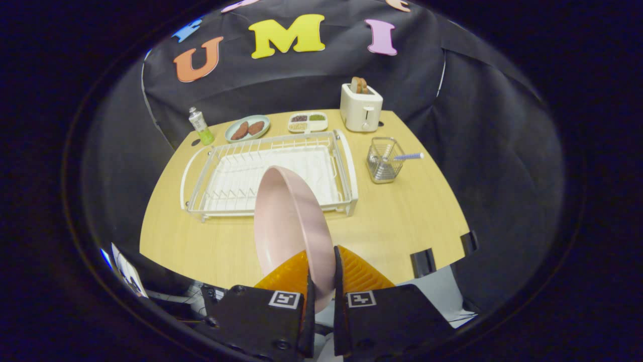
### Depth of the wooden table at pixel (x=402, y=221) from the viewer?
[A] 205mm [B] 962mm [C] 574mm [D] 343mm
D

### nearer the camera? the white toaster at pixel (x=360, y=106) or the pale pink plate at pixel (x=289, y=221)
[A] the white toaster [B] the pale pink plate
B

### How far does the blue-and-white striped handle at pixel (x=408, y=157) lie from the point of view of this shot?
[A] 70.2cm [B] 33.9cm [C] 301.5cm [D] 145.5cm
B

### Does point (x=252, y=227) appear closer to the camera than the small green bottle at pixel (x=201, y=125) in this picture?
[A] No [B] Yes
B

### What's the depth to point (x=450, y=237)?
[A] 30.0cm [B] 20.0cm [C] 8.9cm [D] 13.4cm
A

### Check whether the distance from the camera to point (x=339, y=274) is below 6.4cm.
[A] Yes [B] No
B

